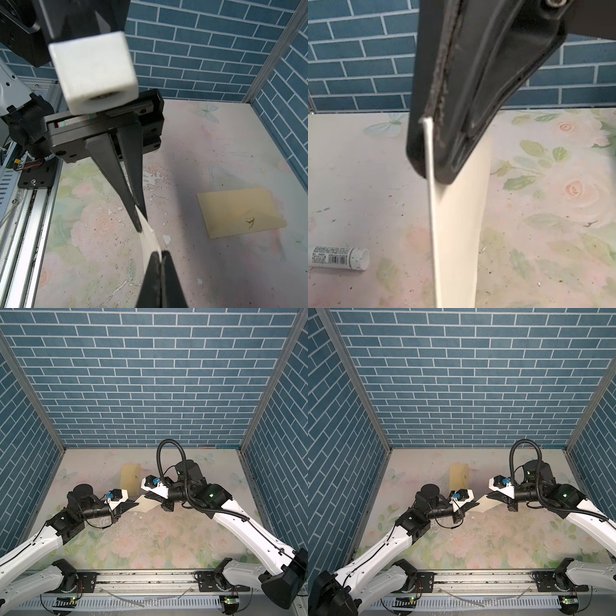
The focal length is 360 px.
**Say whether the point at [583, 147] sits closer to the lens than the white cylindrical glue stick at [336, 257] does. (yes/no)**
No.

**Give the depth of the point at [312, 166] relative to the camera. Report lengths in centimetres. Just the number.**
64.3

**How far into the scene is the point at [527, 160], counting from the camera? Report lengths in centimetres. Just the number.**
57.7

